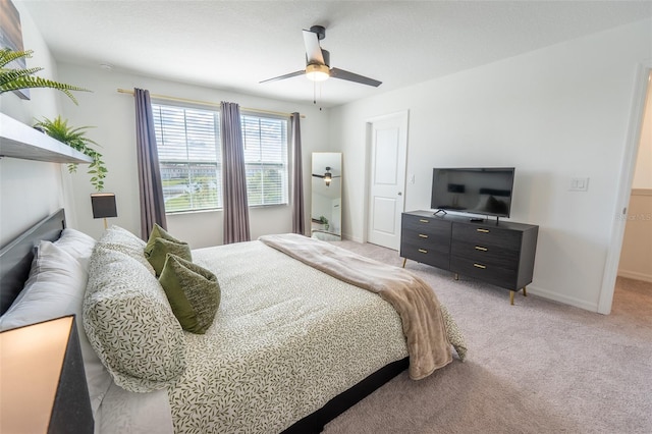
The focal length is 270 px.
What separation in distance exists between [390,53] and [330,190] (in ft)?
9.15

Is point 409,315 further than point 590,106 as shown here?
No

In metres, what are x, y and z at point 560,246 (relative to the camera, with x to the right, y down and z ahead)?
(2.39, 0.30, 2.79)

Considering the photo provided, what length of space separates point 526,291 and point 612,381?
131cm

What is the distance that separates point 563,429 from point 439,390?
0.60 m

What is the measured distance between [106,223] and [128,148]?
1.05m

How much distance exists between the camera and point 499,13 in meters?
2.16

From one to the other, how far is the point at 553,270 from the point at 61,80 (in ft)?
19.3

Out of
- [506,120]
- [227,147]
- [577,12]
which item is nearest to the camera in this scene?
[577,12]

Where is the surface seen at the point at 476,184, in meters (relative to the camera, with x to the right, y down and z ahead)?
(1.72, -0.37, 3.13)

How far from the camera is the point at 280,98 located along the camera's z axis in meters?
4.68

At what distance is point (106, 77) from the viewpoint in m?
3.39

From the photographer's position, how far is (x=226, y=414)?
104 centimetres

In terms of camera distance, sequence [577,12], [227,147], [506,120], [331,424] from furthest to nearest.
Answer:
[227,147] → [506,120] → [577,12] → [331,424]

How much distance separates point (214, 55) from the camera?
2.93m

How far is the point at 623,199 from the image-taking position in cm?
242

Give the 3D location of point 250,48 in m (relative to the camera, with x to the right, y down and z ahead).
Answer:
(-0.76, -1.70, 2.76)

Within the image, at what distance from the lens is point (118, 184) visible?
3594 mm

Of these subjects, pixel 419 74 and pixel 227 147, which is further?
pixel 227 147

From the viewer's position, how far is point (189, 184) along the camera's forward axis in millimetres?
4113

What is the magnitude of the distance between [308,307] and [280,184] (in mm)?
3736

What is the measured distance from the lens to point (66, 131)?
201 cm
